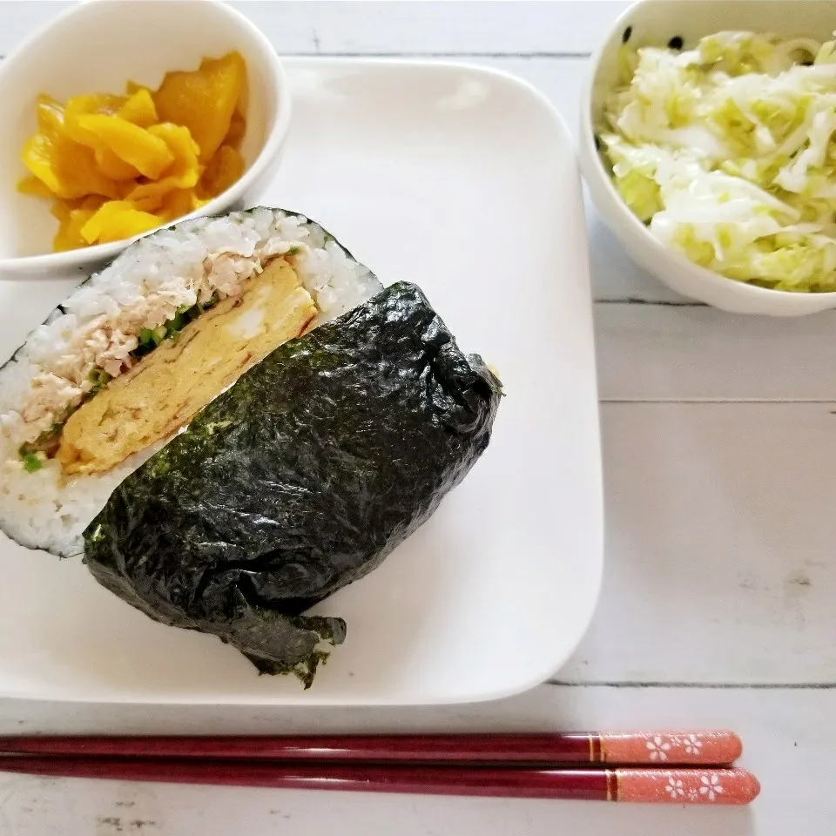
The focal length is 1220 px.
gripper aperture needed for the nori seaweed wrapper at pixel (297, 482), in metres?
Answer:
0.055
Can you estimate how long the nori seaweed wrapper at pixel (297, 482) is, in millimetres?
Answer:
98
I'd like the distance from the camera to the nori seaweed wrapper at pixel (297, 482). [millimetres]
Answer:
290
